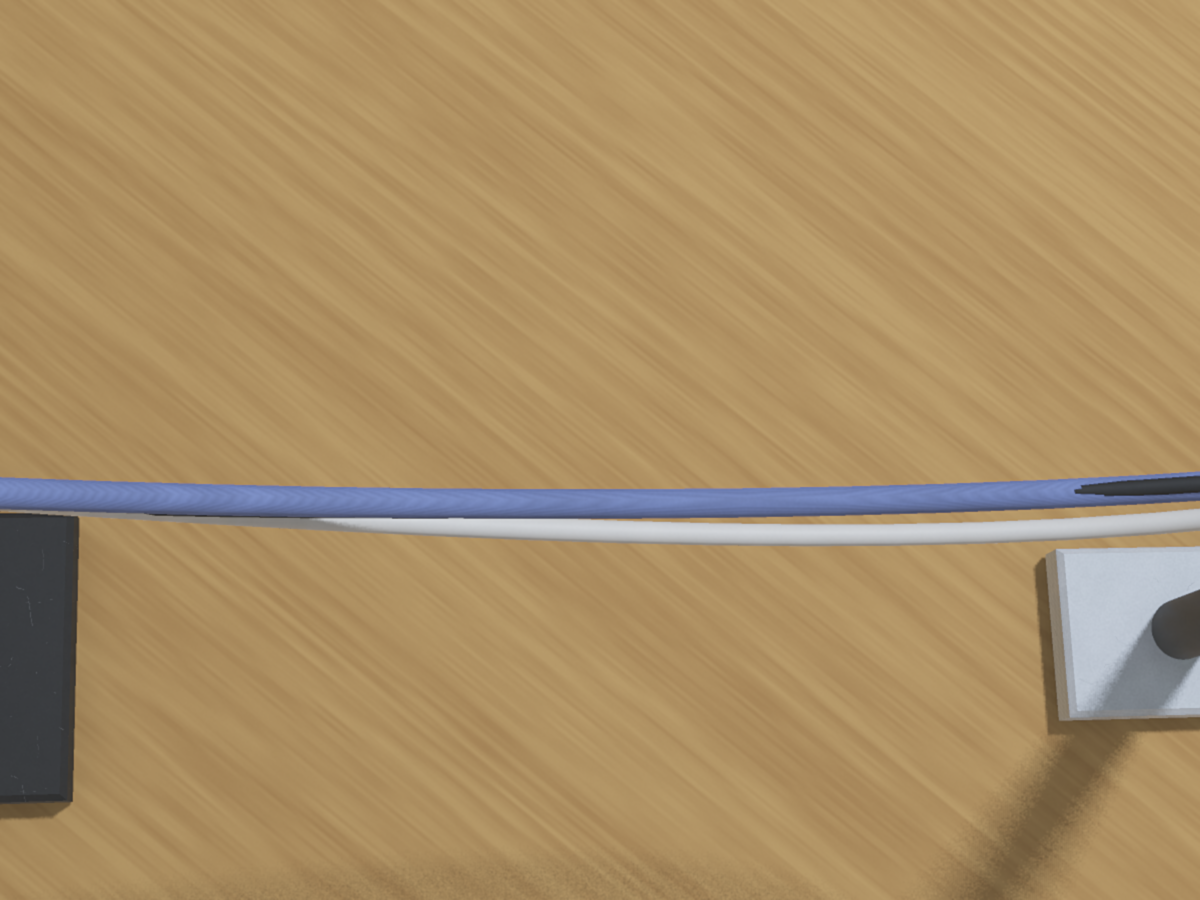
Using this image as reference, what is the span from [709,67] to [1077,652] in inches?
9.33

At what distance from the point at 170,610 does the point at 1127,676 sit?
311 millimetres

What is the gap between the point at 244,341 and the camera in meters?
0.657

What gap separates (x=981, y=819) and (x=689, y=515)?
0.936 feet

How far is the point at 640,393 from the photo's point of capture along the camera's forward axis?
0.667 metres

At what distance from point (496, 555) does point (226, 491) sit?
27.0 cm

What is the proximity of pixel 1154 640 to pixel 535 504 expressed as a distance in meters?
0.322

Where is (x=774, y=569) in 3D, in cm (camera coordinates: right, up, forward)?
(5.8, -4.0, 65.8)

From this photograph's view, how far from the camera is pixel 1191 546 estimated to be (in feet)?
2.209

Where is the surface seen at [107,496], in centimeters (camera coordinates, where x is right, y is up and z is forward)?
(-9.4, -0.9, 37.7)

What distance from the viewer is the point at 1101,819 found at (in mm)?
650

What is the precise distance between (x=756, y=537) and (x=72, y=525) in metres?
0.272

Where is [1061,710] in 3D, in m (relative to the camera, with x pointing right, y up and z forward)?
(0.152, -0.086, 0.651)

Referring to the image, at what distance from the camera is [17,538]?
621 millimetres

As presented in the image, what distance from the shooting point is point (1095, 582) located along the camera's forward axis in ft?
2.139

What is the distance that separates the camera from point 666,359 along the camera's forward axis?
0.670 metres

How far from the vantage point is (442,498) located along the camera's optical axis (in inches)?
15.53

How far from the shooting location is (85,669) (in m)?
0.629
